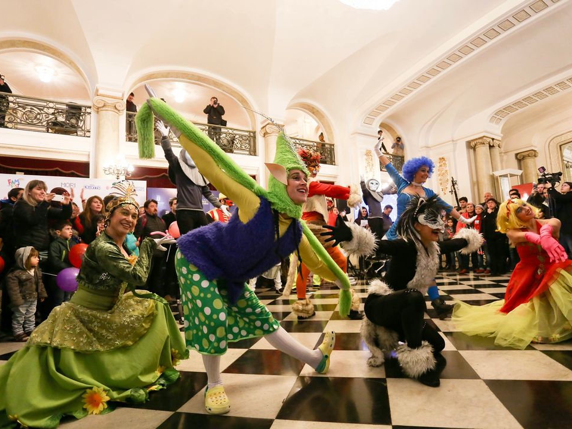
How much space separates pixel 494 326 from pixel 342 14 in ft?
25.2

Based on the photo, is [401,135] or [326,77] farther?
[401,135]

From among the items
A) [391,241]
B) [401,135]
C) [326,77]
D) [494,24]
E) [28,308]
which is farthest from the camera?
[401,135]

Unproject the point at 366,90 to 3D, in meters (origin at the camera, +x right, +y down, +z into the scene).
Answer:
(2.49, -3.81, 9.36)

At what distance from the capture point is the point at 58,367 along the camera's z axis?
1343 mm

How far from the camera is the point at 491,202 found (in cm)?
526

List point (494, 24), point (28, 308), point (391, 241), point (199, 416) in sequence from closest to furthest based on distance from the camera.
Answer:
point (199, 416), point (391, 241), point (28, 308), point (494, 24)

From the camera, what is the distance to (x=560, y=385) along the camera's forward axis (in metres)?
1.23

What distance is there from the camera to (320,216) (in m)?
2.73

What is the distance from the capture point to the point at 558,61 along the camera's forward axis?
811 cm

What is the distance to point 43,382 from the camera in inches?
50.2

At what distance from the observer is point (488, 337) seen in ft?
6.37

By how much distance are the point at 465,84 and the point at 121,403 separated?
11214 mm

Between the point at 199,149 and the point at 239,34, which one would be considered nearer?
the point at 199,149

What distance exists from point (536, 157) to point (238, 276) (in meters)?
14.9

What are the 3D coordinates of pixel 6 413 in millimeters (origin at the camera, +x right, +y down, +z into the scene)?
(-1080, 770, 1207)

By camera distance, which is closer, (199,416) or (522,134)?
(199,416)

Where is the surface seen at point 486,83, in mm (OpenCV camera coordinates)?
(6097, -3991, 9150)

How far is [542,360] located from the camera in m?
1.52

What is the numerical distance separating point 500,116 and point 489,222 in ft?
24.4

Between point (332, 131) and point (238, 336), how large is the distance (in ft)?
32.8

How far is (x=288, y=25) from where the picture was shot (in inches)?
291

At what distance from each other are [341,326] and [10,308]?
281 cm
